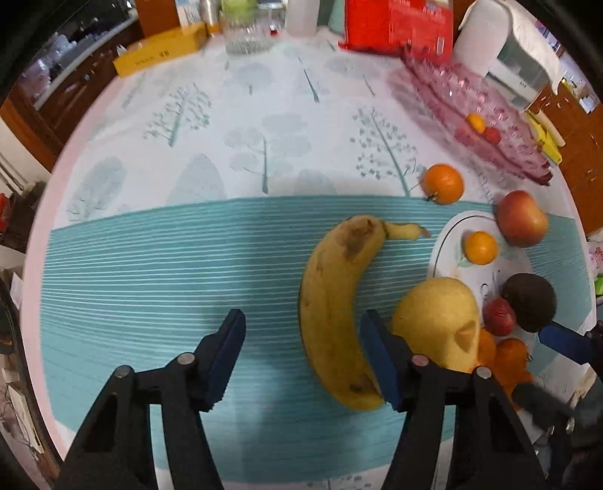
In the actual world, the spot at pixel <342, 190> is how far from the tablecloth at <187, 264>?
13.7 cm
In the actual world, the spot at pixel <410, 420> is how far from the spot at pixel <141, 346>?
17.8 cm
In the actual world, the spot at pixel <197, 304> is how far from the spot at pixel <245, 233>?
6.4 cm
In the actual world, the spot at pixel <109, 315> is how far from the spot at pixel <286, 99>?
28.4 cm
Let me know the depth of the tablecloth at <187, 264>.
16.0 cm
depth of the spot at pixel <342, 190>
18.8 cm
